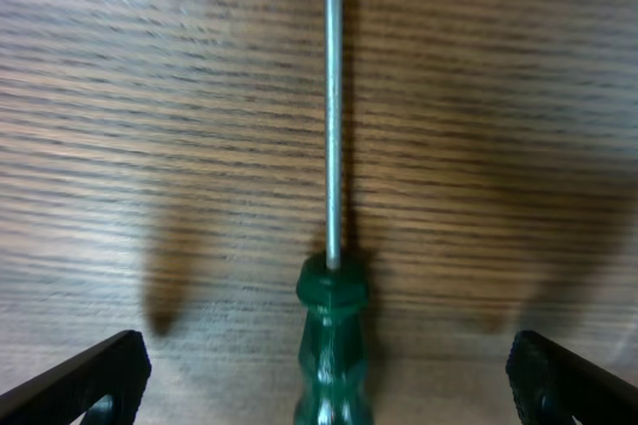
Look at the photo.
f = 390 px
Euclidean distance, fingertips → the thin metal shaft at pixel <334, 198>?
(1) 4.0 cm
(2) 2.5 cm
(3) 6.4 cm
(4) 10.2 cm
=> 1
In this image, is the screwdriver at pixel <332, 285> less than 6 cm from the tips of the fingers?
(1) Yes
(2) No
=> 1
